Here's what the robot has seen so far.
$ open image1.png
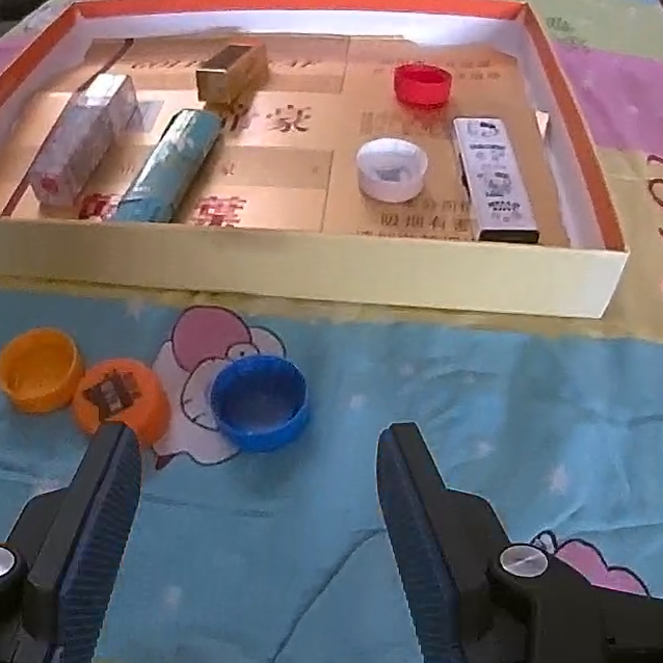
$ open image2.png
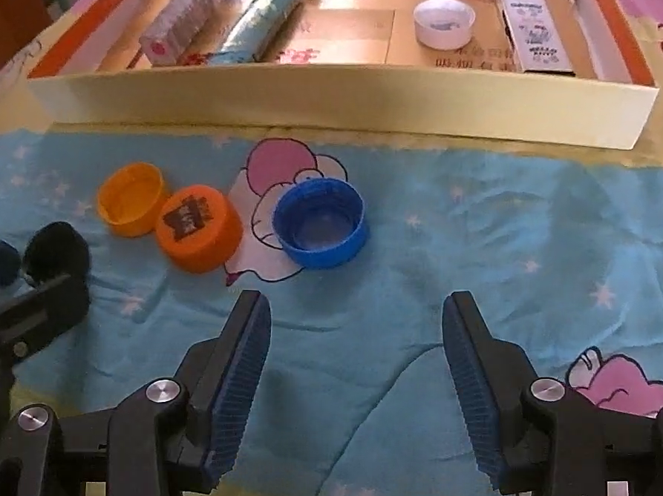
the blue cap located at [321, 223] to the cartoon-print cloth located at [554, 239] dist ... 8 cm
